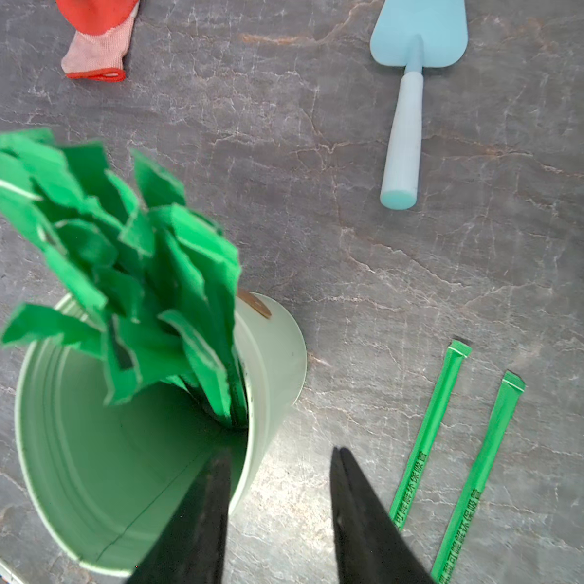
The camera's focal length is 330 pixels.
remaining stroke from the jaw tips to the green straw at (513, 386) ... 119 mm
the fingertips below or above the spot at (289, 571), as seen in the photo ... above
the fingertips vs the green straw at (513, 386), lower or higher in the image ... lower
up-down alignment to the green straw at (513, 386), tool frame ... 79 mm down
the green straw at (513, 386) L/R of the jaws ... right
